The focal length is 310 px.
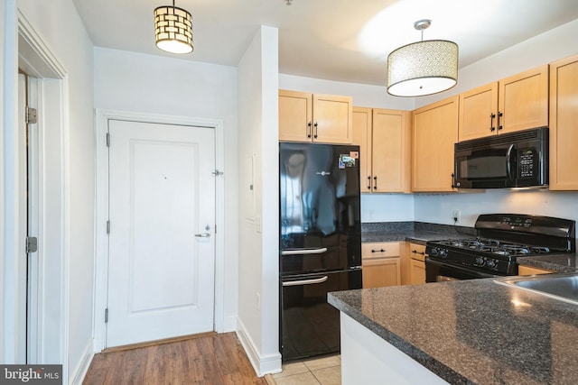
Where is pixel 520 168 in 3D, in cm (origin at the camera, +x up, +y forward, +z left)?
(18, 236, -174)

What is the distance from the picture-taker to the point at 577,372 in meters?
0.64

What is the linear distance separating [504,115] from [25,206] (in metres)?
3.37

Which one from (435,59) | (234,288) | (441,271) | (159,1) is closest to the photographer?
(435,59)

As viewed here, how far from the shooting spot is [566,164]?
2119mm

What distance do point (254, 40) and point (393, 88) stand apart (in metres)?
1.24

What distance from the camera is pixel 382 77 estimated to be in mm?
3498

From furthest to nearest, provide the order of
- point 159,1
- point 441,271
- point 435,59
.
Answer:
point 441,271
point 159,1
point 435,59

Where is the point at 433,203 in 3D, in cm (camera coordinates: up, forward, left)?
(-12, 362, -167)

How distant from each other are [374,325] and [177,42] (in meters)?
1.67

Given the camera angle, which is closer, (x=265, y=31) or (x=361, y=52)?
(x=265, y=31)

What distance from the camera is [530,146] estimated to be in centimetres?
229

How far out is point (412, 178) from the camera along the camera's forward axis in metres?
3.51

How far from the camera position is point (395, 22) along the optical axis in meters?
2.33

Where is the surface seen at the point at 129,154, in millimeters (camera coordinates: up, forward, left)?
(343, 2840, 1440)

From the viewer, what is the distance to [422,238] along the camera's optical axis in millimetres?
3057

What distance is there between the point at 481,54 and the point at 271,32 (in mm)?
1990

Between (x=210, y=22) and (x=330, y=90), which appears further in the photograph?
(x=330, y=90)

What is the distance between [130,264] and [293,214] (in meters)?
1.59

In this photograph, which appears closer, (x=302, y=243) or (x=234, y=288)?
(x=302, y=243)

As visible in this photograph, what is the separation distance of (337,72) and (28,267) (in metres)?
3.05

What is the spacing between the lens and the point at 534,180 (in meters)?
2.26

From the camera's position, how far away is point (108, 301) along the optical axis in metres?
2.76
